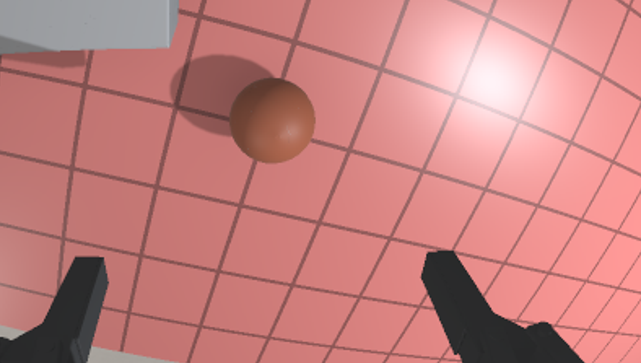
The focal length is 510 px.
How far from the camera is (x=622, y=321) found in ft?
1.339

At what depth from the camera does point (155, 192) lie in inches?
10.29

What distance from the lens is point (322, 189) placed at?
280 mm

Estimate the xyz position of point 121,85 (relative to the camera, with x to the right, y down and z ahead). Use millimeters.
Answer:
(-95, -47, 231)

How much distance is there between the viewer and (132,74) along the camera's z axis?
0.753ft

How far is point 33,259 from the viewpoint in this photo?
265 millimetres

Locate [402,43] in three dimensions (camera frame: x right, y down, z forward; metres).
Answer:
(0.042, -0.069, 0.250)

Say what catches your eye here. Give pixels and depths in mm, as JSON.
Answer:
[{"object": "ball", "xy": [272, 121], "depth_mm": 215}]

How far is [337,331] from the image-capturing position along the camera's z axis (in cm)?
33.5

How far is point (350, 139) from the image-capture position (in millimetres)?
269

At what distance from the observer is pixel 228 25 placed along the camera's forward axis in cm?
22.9
